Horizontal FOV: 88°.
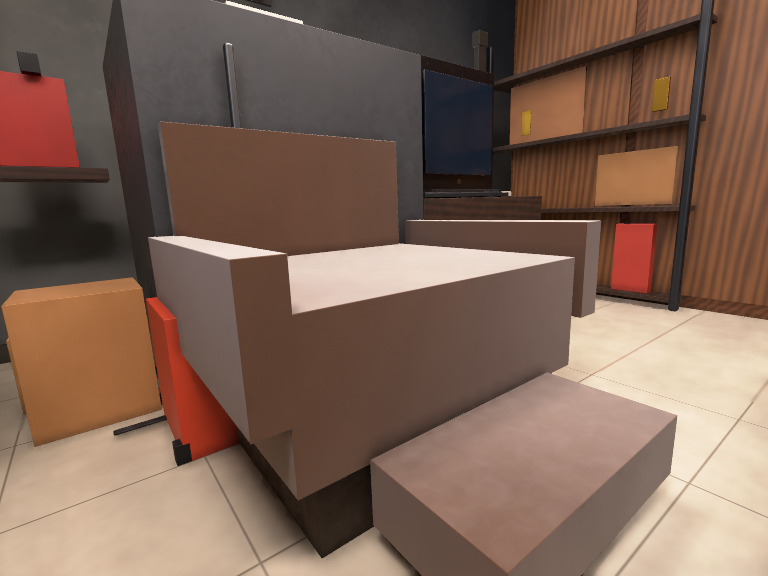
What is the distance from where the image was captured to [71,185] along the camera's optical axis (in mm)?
2037

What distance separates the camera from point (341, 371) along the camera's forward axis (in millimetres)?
722

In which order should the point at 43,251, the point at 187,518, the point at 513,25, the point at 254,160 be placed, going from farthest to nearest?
the point at 513,25 → the point at 43,251 → the point at 254,160 → the point at 187,518

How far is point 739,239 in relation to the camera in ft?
7.25

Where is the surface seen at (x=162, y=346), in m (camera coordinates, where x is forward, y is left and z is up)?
(1.130, 0.632, -0.167)

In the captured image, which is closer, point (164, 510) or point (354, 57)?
point (164, 510)

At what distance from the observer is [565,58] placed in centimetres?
268.3

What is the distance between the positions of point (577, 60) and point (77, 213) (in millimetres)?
3163

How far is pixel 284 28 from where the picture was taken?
1405 mm

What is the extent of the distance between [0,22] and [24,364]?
1711mm

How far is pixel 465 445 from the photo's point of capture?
32.07 inches

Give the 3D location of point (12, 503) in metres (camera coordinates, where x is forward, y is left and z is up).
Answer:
(0.983, 0.922, -0.535)

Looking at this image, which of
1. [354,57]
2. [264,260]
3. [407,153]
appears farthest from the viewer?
[407,153]

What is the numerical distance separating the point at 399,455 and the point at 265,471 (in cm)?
43.1

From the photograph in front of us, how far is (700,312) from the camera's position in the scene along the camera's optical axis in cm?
236.9

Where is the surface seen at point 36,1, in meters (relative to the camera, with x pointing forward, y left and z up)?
(1.868, 1.639, 1.351)

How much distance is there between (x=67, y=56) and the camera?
1961mm

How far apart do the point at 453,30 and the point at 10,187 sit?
131.68 inches

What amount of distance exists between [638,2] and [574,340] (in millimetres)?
2155

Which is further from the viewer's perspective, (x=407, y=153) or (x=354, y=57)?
(x=407, y=153)

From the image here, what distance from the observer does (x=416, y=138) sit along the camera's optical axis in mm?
1833

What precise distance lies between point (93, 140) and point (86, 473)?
5.758 feet

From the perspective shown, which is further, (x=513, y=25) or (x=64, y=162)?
(x=513, y=25)
